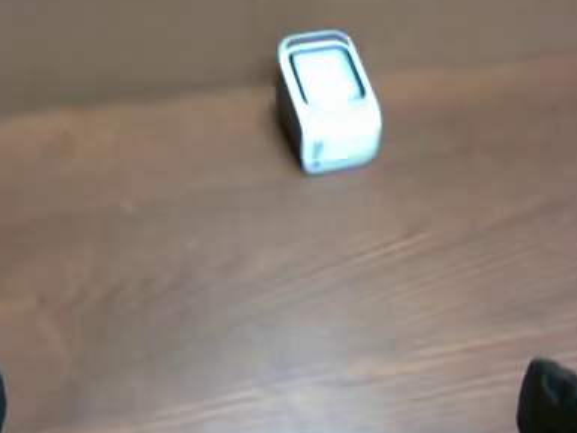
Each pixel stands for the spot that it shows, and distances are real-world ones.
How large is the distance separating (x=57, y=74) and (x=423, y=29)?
1.516ft

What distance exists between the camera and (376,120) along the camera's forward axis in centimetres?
51.6

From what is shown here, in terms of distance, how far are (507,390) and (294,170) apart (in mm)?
290

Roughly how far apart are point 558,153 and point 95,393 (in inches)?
22.17

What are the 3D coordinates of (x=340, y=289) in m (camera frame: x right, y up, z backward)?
(0.047, -0.067, -0.451)

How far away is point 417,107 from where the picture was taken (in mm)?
627

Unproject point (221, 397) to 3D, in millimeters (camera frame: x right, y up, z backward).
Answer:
(-53, -143, -380)

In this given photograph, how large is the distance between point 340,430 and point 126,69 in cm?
45.4

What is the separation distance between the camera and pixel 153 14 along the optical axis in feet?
1.72

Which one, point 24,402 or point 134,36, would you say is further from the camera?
point 134,36

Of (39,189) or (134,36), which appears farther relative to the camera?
(134,36)

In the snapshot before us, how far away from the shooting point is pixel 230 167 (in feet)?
1.75

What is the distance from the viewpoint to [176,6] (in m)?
0.52

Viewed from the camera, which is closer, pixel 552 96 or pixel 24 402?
pixel 24 402

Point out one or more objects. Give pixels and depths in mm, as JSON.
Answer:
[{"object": "scanner", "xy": [330, 101], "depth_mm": 510}, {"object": "table", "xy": [221, 288], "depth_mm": 439}]

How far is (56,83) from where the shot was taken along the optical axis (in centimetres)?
55.2

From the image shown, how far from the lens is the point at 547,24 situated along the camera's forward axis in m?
0.70

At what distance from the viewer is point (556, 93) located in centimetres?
67.1
